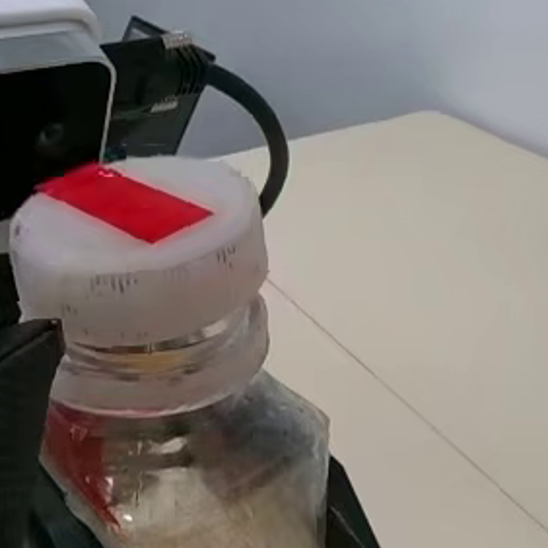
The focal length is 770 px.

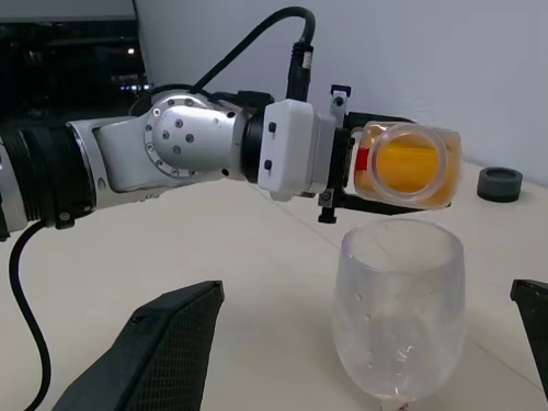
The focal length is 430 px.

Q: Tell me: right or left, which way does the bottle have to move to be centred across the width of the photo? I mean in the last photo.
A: left
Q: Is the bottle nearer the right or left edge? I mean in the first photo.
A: left
